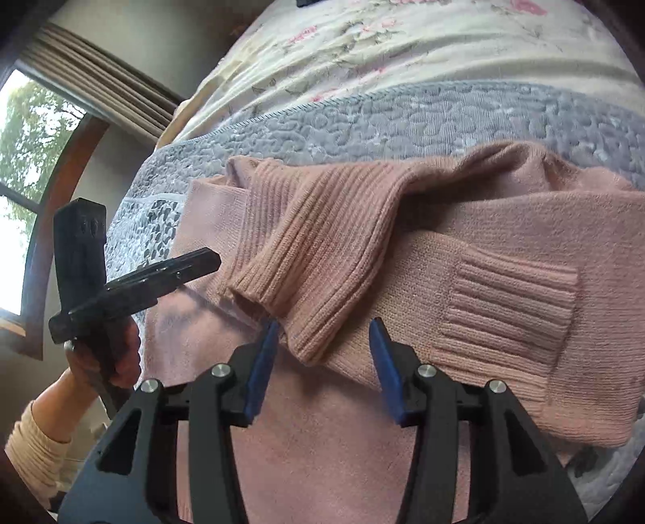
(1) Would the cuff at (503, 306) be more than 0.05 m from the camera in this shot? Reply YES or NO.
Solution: YES.
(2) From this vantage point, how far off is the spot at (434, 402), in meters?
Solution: Approximately 0.061 m.
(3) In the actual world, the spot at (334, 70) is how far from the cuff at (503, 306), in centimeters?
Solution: Approximately 37.8 cm.
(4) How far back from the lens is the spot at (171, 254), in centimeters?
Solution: Approximately 31.2 cm.
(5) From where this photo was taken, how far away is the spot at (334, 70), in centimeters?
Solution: Approximately 29.2 cm.
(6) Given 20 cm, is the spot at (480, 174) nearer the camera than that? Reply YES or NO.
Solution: YES.
